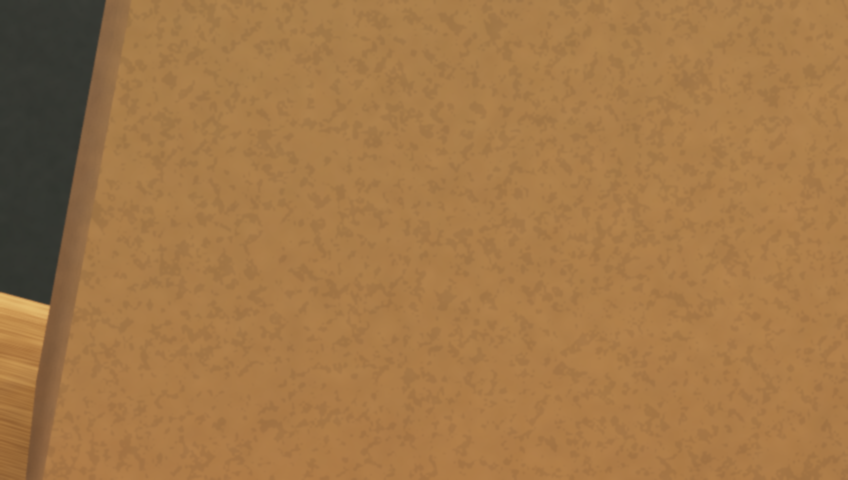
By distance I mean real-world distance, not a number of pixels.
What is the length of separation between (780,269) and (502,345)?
70 mm

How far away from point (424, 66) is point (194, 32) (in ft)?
0.177

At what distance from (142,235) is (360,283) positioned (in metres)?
0.052

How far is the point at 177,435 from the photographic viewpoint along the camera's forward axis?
583mm

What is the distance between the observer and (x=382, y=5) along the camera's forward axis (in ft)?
1.885

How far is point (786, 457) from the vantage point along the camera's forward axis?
1.980ft

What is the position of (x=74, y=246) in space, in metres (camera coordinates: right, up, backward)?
(-0.099, -0.002, -0.700)

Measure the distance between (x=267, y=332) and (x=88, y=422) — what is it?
47 mm

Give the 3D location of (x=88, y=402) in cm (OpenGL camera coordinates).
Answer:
(-7.8, -3.8, -57.9)

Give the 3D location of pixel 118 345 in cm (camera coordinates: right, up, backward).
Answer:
(-7.1, -2.5, -57.8)

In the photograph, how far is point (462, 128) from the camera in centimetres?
58.1

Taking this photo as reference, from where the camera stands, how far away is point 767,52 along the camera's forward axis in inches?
23.15

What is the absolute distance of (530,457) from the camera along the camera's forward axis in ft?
1.952

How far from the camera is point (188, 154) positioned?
0.574 meters

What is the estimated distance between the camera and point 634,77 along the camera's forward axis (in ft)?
1.919

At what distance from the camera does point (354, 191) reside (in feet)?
1.903

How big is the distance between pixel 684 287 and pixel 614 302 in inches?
0.68

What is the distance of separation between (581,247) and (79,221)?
170 millimetres
